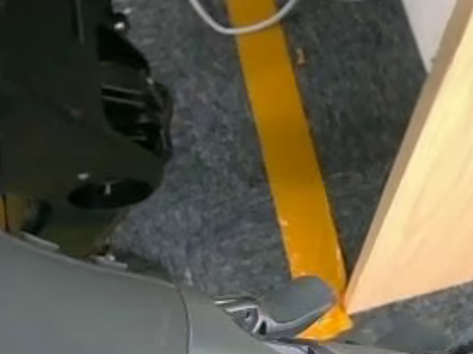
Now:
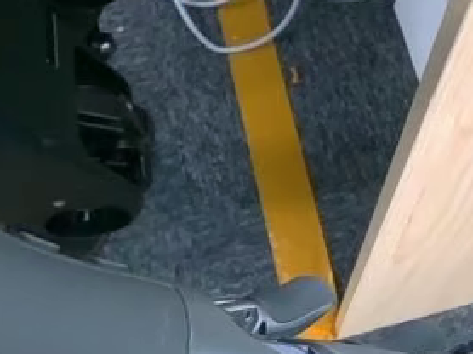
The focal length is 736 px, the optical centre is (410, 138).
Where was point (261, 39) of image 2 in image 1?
[267, 21]
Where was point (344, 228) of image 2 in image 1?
[351, 206]
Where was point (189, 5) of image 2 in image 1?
out of view
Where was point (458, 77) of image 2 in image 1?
out of view
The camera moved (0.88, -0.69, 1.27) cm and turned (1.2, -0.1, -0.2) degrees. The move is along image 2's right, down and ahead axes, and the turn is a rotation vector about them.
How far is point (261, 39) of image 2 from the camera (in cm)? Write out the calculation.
In image 1: (267, 21)
Lens distortion: small
With the camera's turn undone = (267, 21) rotated by (-1.2, 0.1, 0.2) degrees = (269, 36)
Parallax in x = 269 - 261 = 8 px, too small to triangulate
Depth by eye ~ 94.0 cm
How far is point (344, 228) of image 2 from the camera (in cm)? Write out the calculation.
In image 1: (351, 206)
Lens distortion: small
With the camera's turn undone = (351, 206) rotated by (-1.2, 0.1, 0.2) degrees = (352, 221)
Parallax in x = 352 - 344 = 8 px, too small to triangulate
Depth by eye ~ 85.2 cm
